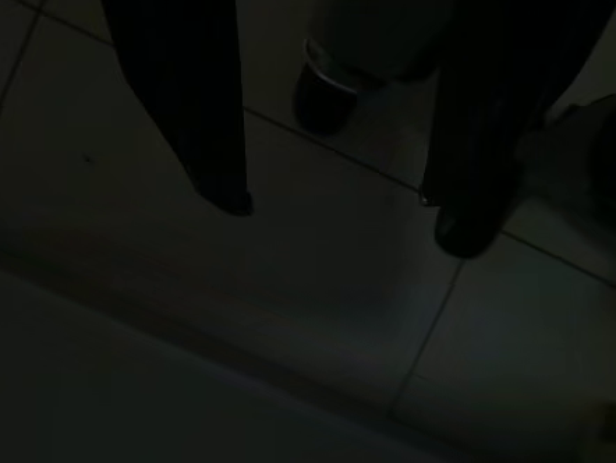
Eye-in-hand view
The point at (393,448) appears at a camera distance of 55.6 centimetres.
Looking at the point at (159,342) and the point at (342,240), what sits nearer the lens is the point at (159,342).
The real-world distance between the point at (548,267) and the point at (393,448) is approximately 29.7 centimetres.
Seen from the camera, the point at (237,345) lies at a depth of 65.8 centimetres.
As far as I can tell, the point at (548,267) is 67.7 centimetres from the camera.
